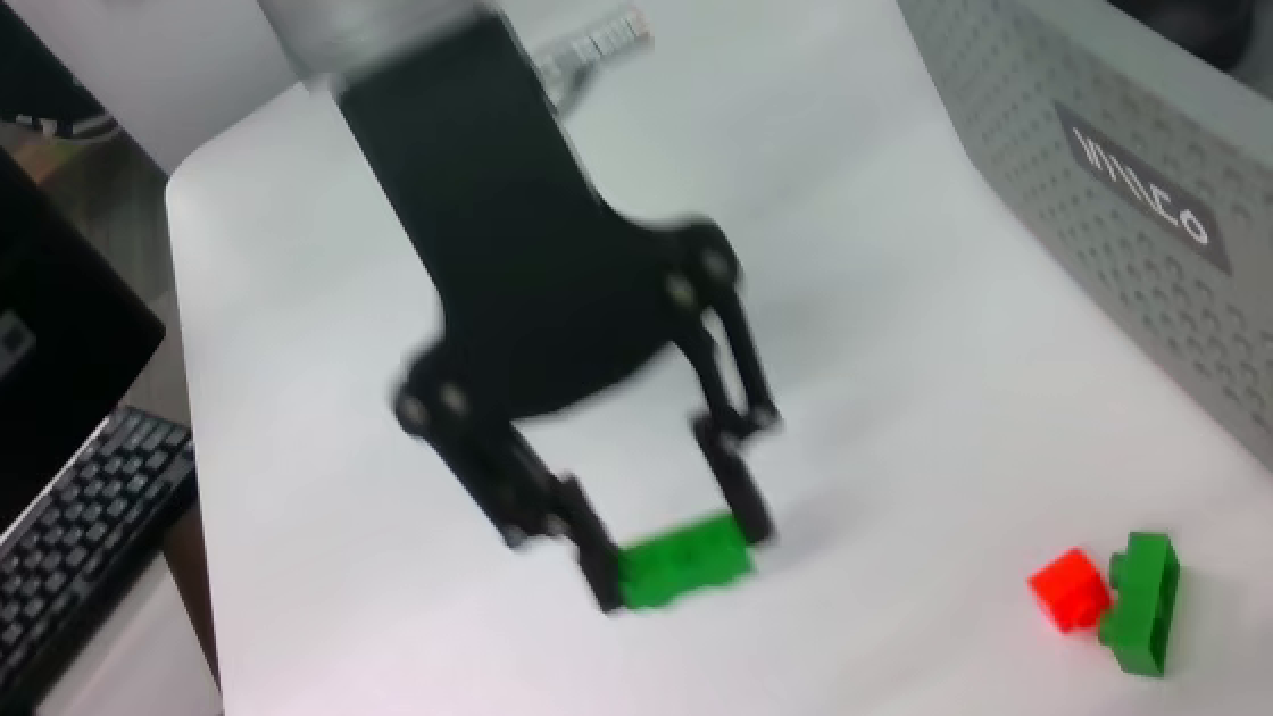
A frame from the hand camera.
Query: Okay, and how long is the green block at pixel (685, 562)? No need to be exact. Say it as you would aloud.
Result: four centimetres
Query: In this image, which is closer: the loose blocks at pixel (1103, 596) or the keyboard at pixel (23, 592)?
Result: the loose blocks
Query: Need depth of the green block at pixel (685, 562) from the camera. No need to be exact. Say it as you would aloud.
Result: thirty-eight centimetres
